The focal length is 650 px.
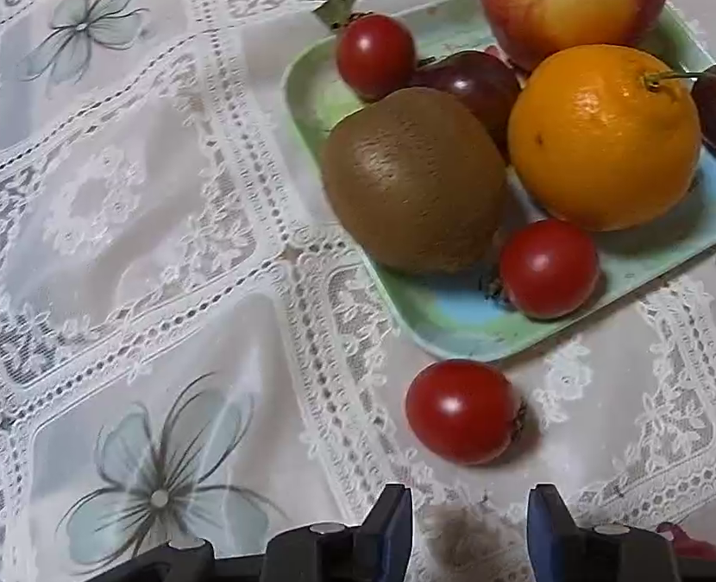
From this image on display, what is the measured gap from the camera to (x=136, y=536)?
18.4cm

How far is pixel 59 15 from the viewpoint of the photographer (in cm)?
30.8

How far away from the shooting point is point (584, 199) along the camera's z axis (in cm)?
20.0

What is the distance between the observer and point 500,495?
19.7 cm

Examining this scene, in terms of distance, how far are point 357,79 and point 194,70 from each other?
0.227ft

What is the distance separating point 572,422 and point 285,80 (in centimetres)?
17.0

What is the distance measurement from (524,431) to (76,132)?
8.89 inches

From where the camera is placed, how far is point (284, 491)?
0.192m

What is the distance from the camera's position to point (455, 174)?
0.196m

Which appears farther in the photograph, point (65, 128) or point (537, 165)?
point (65, 128)

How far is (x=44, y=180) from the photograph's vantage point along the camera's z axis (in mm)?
259

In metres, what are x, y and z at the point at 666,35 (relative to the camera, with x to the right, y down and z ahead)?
(0.138, -0.123, 0.260)

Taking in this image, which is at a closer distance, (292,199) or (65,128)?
(292,199)

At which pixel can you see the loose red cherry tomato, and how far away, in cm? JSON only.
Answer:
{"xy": [463, 409], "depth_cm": 18.6}

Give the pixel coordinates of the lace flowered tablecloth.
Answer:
(122, 237)

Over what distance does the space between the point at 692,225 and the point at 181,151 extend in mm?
203

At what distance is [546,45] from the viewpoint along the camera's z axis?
0.704 ft

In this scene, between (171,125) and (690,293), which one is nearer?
(690,293)

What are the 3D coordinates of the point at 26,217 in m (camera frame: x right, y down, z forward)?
(-0.146, -0.034, 0.254)
